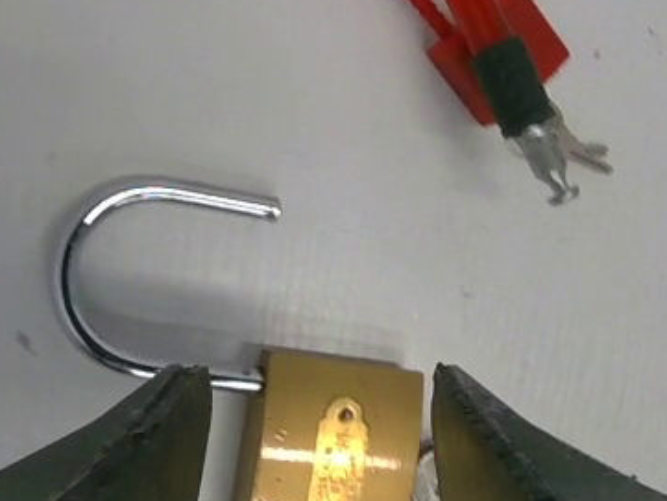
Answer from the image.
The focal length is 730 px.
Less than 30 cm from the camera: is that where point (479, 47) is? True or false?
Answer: true
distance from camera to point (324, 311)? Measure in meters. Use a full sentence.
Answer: From where the picture was taken, point (324, 311) is about 0.219 m away.
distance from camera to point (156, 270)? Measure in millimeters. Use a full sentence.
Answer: From the lens, point (156, 270) is about 200 mm away.
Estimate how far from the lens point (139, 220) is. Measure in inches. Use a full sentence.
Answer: The distance between the lens and point (139, 220) is 7.8 in.
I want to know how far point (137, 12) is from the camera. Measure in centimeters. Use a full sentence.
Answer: Point (137, 12) is at a depth of 19.9 cm.
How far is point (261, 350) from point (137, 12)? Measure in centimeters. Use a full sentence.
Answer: The direct distance between point (261, 350) and point (137, 12) works out to 9.9 cm.
